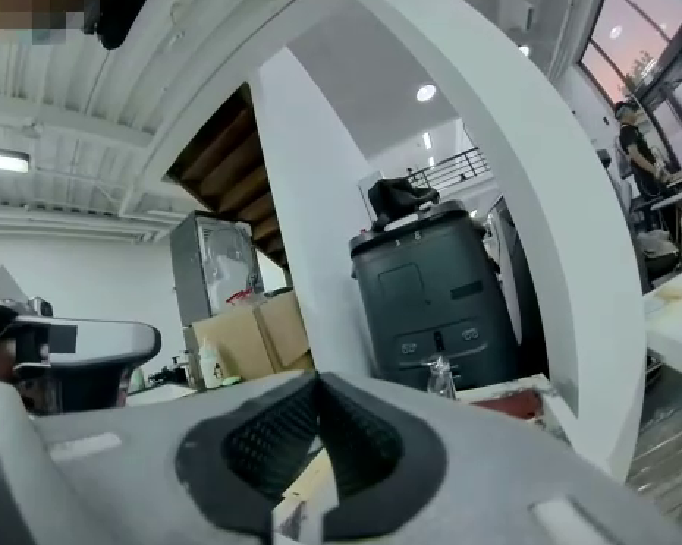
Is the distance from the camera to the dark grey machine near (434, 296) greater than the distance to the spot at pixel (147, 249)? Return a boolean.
False
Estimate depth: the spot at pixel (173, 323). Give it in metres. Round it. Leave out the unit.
2.54
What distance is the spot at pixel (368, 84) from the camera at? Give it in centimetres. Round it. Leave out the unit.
400
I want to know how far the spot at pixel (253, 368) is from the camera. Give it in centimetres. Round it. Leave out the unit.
83
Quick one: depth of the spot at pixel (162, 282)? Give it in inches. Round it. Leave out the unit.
101
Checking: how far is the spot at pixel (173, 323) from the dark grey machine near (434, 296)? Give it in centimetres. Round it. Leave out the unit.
322
